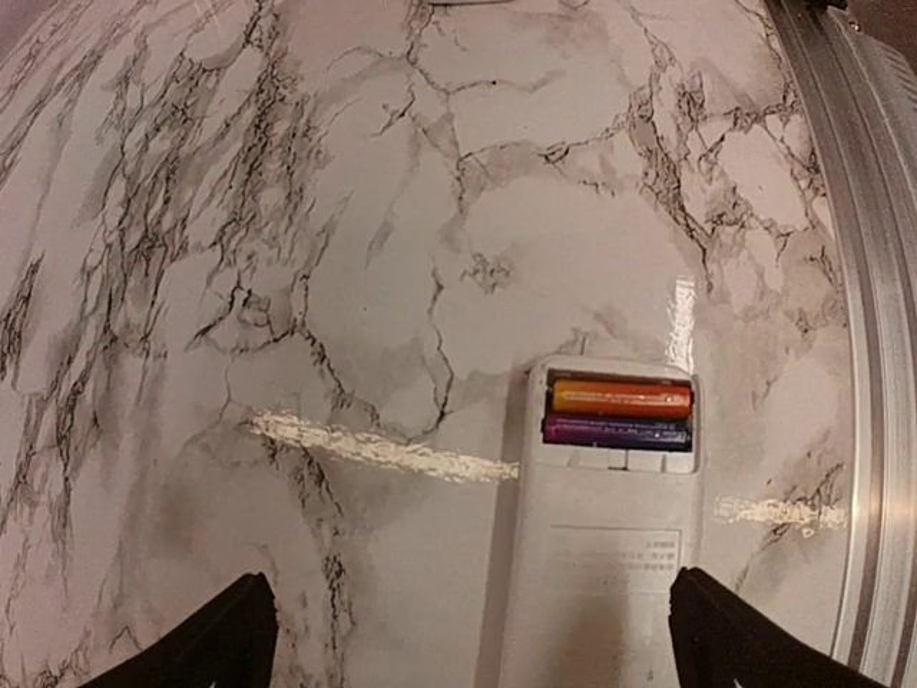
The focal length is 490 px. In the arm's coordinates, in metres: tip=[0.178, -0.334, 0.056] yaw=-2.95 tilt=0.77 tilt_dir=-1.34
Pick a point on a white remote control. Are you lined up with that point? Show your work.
White remote control: pixel (609, 516)
Spot straight below the gripper: (479, 582)
Error right in the image ≈ 0.036 m
Error up in the image ≈ 0.018 m
Image right, in the arm's axes = (cos(yaw), sin(yaw)) = (cos(-2.95), sin(-2.95)) = (-0.982, -0.190)
Image up, in the arm's axes = (-sin(yaw), cos(yaw)) = (0.190, -0.982)
Move = error right × image right + error up × image up = 0.036 × (-0.982, -0.190) + 0.018 × (0.190, -0.982) = (-0.032, -0.025) m
Target = tip + move = (0.178, -0.334) + (-0.032, -0.025) = (0.146, -0.359) m
Distance to move = √((-0.032)² + (-0.025)²) = 0.041 m
Lined up (within 0.02 m)? 0.041 ≥ 0.02, so no
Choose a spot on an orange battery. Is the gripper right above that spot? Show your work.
Orange battery: pixel (632, 400)
Spot straight below the gripper: (479, 582)
Error right in the image ≈ 0.046 m
Error up in the image ≈ 0.051 m
Image right, in the arm's axes = (cos(yaw), sin(yaw)) = (cos(-2.95), sin(-2.95)) = (-0.982, -0.190)
Image up, in the arm's axes = (-sin(yaw), cos(yaw)) = (0.190, -0.982)
Move = error right × image right + error up × image up = 0.046 × (-0.982, -0.190) + 0.051 × (0.190, -0.982) = (-0.035, -0.059) m
Target = tip + move = (0.178, -0.334) + (-0.035, -0.059) = (0.143, -0.393) m
Distance to move = √((-0.035)² + (-0.059)²) = 0.069 m
Lined up (within 0.02 m)? 0.069 ≥ 0.02, so no
